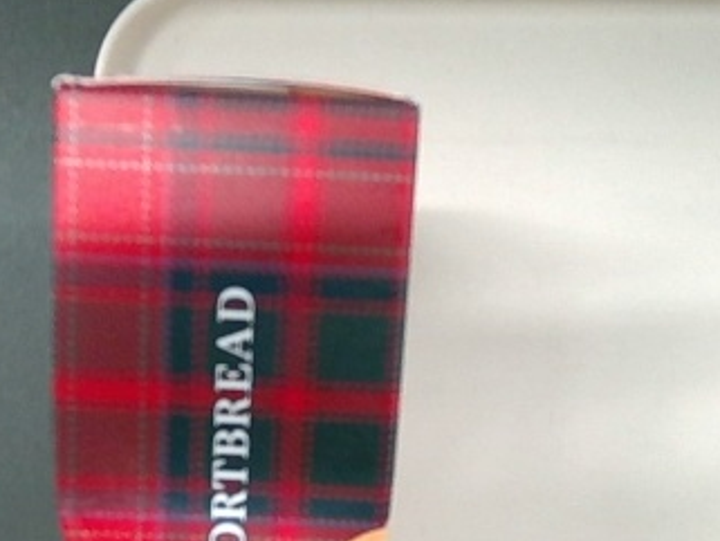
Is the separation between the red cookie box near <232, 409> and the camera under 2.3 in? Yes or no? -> no
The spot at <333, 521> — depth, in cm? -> 9.8 cm or so.
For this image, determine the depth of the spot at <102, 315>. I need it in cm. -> 9.4 cm or so.
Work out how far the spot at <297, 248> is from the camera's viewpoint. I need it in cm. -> 9.6 cm from the camera.
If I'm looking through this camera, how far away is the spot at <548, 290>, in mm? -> About 301 mm.
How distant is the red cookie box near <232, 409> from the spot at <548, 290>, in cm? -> Roughly 21.9 cm in a straight line.
